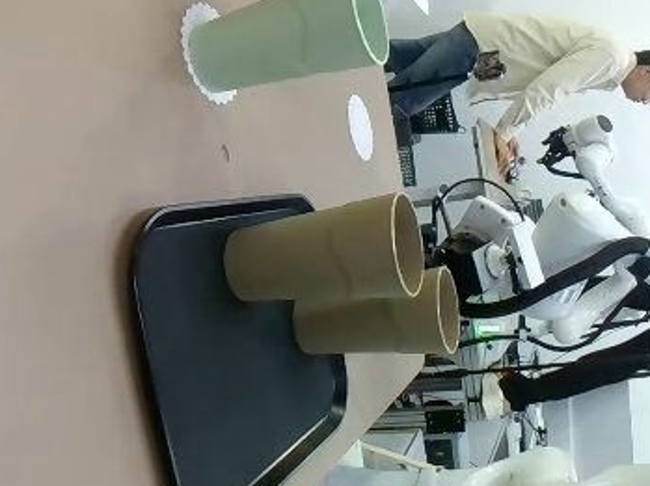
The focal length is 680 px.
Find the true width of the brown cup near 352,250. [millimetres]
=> about 73 mm
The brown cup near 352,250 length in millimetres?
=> about 172 mm
